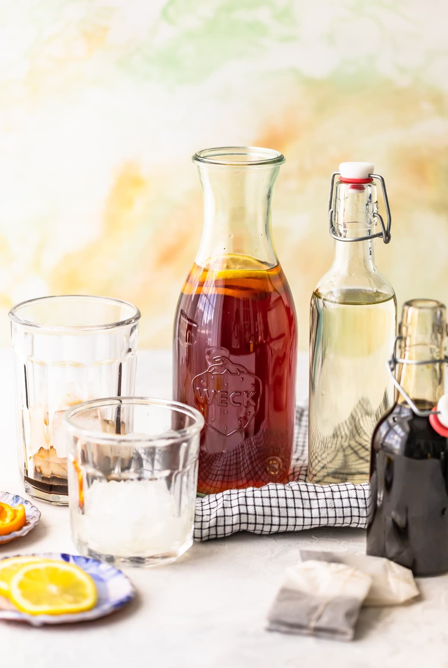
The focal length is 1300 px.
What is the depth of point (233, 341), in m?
0.902
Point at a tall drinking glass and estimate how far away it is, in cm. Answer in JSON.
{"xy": [65, 375], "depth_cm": 92.3}
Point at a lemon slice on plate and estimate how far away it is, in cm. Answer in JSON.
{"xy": [52, 589], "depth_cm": 78.0}
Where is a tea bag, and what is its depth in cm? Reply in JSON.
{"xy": [379, 572], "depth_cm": 80.3}
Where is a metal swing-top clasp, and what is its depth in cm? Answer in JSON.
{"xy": [375, 215], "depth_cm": 88.9}
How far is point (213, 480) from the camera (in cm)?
92.9
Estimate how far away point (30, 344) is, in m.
0.919
